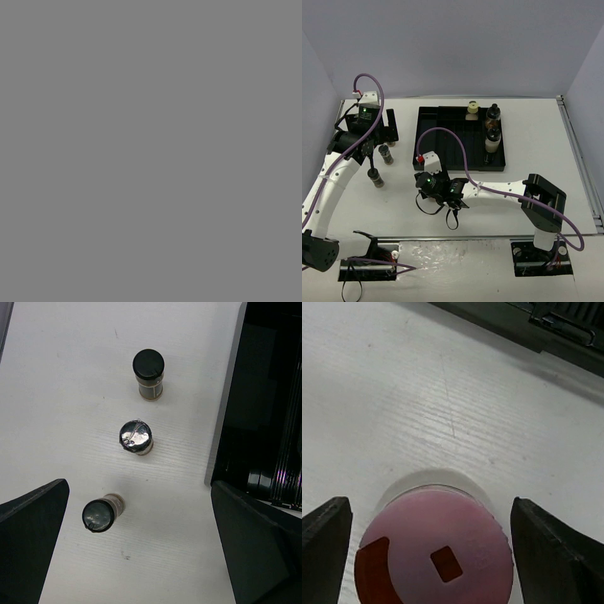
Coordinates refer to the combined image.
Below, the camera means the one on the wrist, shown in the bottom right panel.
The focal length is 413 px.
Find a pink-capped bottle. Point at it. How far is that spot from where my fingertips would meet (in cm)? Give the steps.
Where the fingertips would meet: pixel (429, 507), depth ≈ 14.9 cm
Pink-capped bottle: pixel (433, 577), depth ≈ 11.8 cm
Forward = object depth - fingertip depth = 11.8 - 14.9 = -3.1 cm
Right of the fingertips ≈ 0.1 cm
Down from the fingertips ≈ 1.6 cm
Total distance = √(forward² + right² + down²) = √((-3.1)² + 0.1² + 1.6²) = 3.5 cm
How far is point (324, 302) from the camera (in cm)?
23.3
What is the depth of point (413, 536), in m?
0.12
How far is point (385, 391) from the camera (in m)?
0.23
